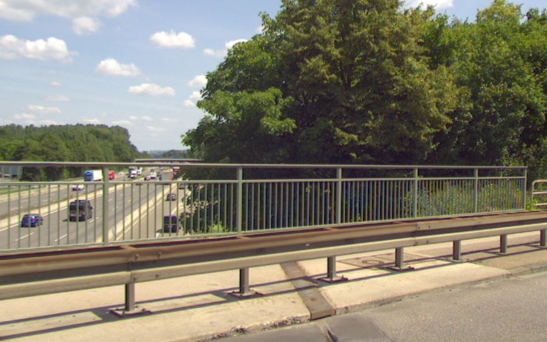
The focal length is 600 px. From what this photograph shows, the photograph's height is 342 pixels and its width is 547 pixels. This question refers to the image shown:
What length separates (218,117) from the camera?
57.7 feet

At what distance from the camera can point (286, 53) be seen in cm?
1742

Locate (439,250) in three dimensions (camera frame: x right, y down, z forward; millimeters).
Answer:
(2751, 1263, 9772)

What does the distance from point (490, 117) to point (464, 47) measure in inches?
192

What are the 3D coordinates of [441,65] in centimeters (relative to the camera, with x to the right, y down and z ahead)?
(586, -356, 2060)

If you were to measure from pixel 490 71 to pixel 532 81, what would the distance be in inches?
85.4

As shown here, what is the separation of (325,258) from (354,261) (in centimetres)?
193

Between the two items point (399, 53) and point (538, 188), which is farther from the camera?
point (538, 188)

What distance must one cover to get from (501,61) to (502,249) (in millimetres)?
11809

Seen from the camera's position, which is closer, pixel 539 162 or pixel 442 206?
pixel 442 206

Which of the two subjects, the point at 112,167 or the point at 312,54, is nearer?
the point at 112,167

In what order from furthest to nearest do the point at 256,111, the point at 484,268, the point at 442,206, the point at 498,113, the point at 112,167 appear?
the point at 498,113, the point at 442,206, the point at 256,111, the point at 112,167, the point at 484,268

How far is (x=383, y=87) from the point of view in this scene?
56.9 ft

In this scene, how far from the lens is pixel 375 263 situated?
846 centimetres

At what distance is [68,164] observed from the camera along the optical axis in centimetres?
857

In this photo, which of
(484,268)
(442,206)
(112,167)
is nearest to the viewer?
(484,268)

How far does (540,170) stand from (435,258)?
13199mm

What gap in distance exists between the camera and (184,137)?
17.6 m

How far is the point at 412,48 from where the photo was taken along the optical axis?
17295mm

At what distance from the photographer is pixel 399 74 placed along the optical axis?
18702 mm

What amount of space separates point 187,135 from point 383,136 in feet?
18.9

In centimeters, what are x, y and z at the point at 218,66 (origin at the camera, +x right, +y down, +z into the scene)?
(-176, -325, 1934)

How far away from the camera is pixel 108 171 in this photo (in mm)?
8976
